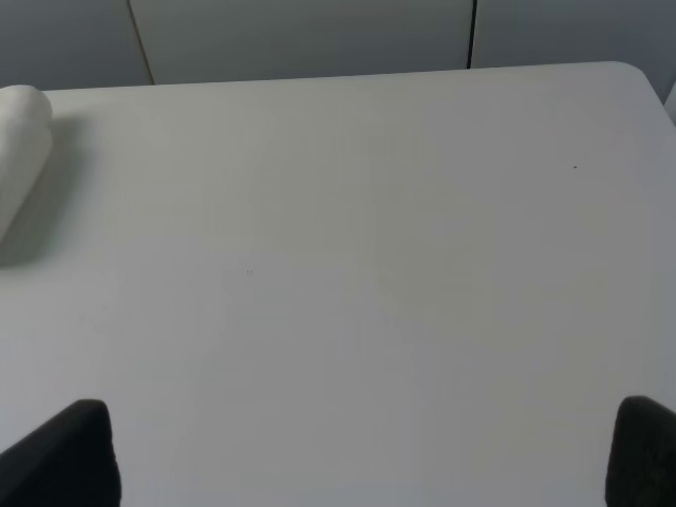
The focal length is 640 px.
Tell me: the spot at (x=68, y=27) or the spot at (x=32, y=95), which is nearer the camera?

the spot at (x=32, y=95)

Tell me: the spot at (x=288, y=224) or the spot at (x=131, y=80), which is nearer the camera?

the spot at (x=288, y=224)

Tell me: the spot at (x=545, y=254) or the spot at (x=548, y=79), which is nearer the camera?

the spot at (x=545, y=254)

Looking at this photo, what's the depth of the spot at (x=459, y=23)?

68.3 cm

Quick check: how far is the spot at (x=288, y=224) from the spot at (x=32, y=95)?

26.7 cm

